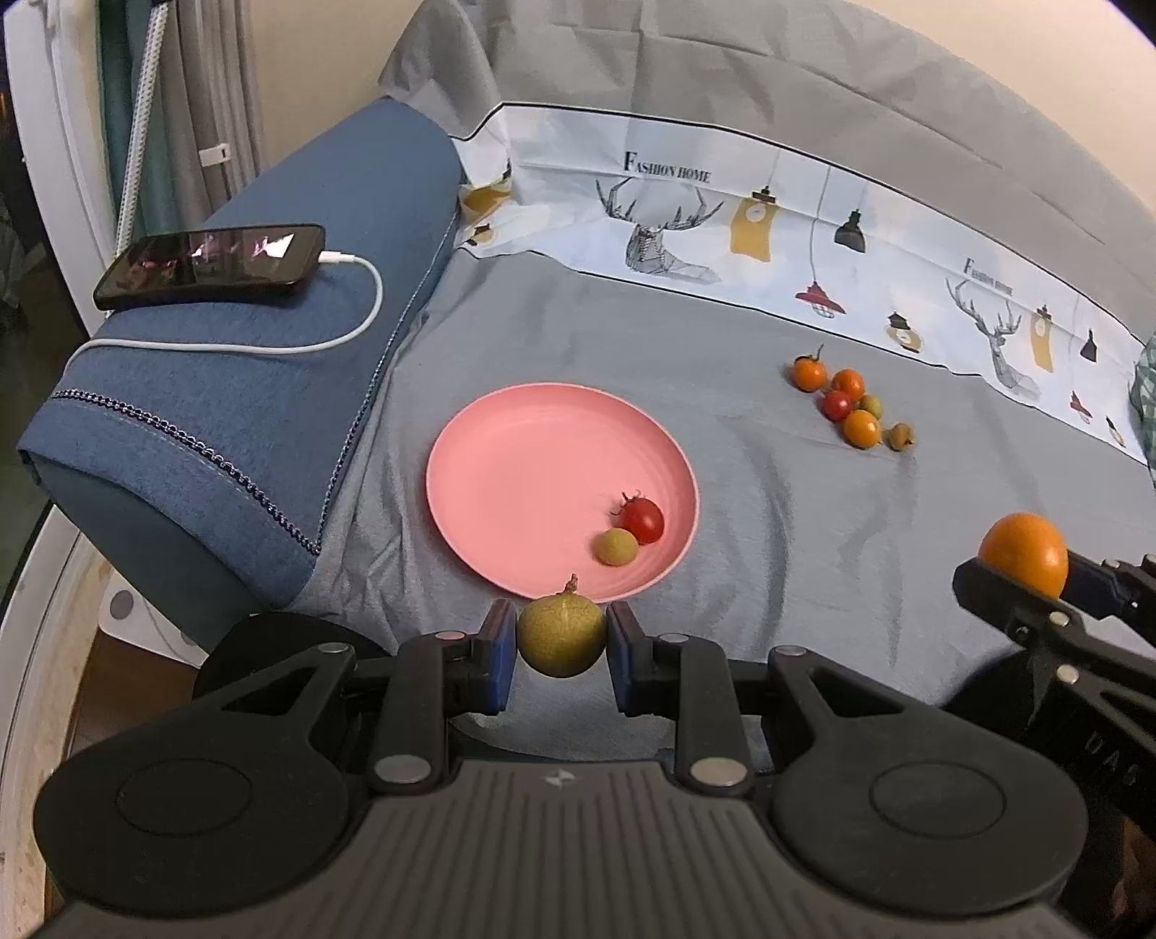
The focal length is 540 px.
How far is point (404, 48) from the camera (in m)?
0.534
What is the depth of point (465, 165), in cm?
56.6
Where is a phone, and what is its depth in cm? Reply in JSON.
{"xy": [259, 262], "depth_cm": 27.9}
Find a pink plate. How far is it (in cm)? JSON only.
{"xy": [532, 467], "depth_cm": 41.6}
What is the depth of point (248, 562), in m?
0.243
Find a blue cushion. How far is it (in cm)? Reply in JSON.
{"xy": [238, 448], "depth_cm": 24.1}
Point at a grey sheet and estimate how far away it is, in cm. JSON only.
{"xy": [824, 546], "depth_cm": 40.7}
